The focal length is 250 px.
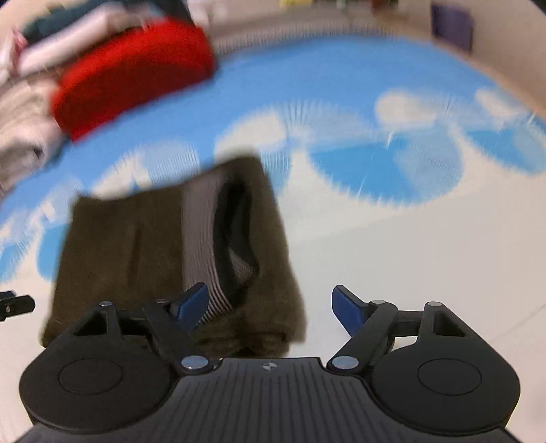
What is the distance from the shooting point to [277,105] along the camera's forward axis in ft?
1.620

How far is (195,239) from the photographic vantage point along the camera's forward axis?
0.739ft

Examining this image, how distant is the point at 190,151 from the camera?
452 mm

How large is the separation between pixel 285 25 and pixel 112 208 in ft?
3.721

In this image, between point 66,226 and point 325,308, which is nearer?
point 325,308

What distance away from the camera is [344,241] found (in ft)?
0.904

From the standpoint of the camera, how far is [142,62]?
21.32 inches

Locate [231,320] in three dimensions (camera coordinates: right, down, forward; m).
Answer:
(-0.031, 0.073, 0.194)

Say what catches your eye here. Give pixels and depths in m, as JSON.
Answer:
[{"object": "pants", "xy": [137, 244], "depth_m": 0.254}, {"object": "red garment", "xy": [137, 68], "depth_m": 0.552}]

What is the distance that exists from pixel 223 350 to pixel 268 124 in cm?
39.7

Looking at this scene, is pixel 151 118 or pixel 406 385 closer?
pixel 406 385

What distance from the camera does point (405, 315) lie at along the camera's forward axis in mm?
81

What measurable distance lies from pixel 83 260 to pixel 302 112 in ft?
1.474

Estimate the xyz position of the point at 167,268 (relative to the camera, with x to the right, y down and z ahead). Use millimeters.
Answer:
(-96, 36, 225)

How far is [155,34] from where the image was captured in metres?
0.557

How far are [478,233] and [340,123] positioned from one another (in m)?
0.291

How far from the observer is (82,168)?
1.787 ft

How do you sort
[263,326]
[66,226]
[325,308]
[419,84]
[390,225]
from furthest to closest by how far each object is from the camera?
[419,84]
[66,226]
[390,225]
[325,308]
[263,326]
